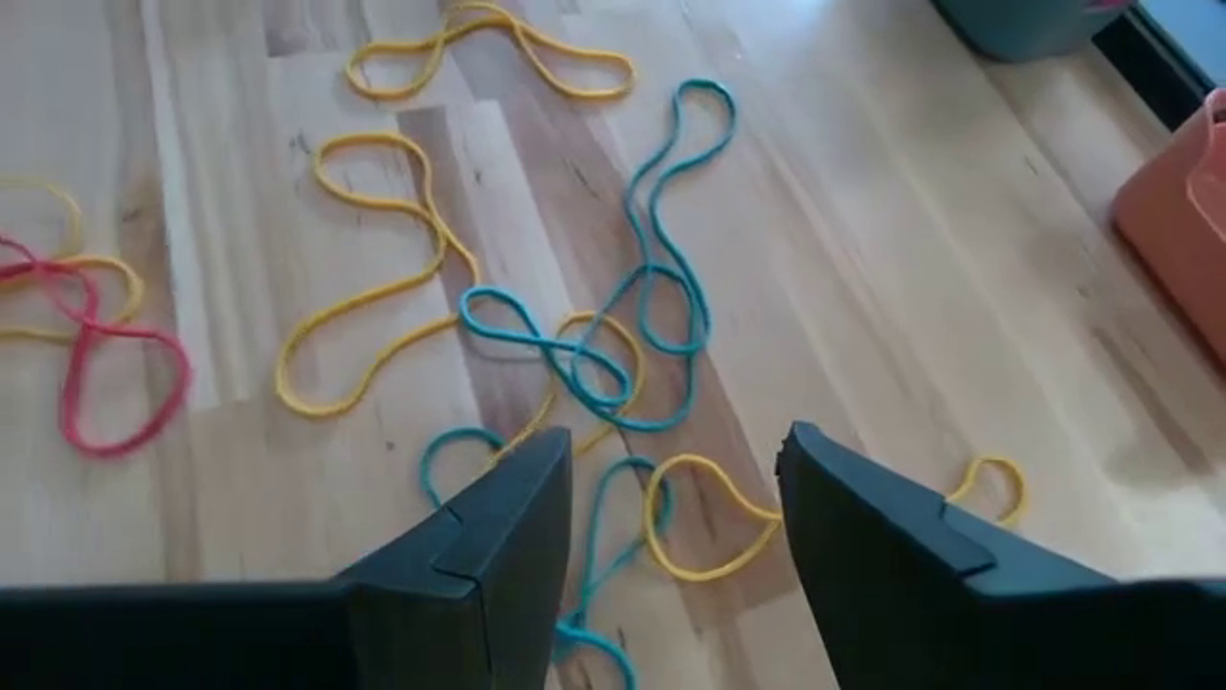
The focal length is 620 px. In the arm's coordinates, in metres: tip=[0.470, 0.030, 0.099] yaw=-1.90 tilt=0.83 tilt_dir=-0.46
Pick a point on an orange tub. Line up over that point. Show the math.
Orange tub: pixel (1173, 198)
Going straight down, the gripper lands at: (613, 543)
Offset right in the picture ≈ 0.246 m
Offset up in the picture ≈ 0.147 m
Picture right, in the arm's axes = (cos(yaw), sin(yaw)) = (cos(-1.90), sin(-1.90)) = (-0.323, -0.946)
Picture up, in the arm's axes = (-sin(yaw), cos(yaw)) = (0.946, -0.323)
Move = offset right · picture right + offset up · picture up = 0.246 · (-0.323, -0.946) + 0.147 · (0.946, -0.323) = (0.060, -0.280) m
Goal = tip + move = (0.470, 0.030) + (0.060, -0.280) = (0.530, -0.250) m
Length of the move = √(0.060² + (-0.280)²) = 0.286 m
Lined up to begin with (within 0.02 m)? 0.286 ≥ 0.02, so no
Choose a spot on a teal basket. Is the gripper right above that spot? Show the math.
Teal basket: pixel (1020, 29)
Going straight down, the gripper lands at: (613, 543)
Offset right in the picture ≈ 0.212 m
Offset up in the picture ≈ 0.262 m
Picture right, in the arm's axes = (cos(yaw), sin(yaw)) = (cos(-1.90), sin(-1.90)) = (-0.323, -0.946)
Picture up, in the arm's axes = (-sin(yaw), cos(yaw)) = (0.946, -0.323)
Move = offset right · picture right + offset up · picture up = 0.212 · (-0.323, -0.946) + 0.262 · (0.946, -0.323) = (0.179, -0.285) m
Goal = tip + move = (0.470, 0.030) + (0.179, -0.285) = (0.649, -0.255) m
Length of the move = √(0.179² + (-0.285)²) = 0.337 m
Lined up (within 0.02 m)? 0.337 ≥ 0.02, so no
